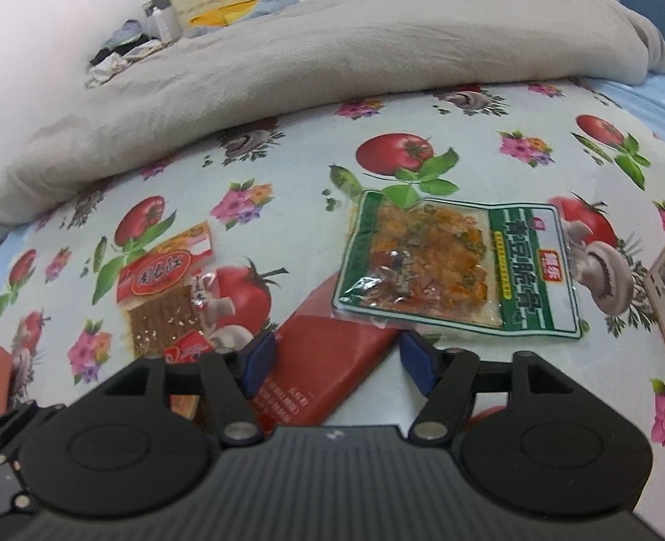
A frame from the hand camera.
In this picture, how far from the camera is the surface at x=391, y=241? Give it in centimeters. Roughly 18.3 cm.
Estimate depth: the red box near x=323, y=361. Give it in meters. Roughly 0.156 m.
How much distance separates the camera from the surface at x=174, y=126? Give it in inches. Roughly 12.4 in.
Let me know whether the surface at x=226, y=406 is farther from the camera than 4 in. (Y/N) N.
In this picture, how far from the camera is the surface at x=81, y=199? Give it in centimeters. Roughly 36.7 cm.
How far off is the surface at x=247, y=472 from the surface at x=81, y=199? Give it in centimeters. Roughly 50.3 cm.
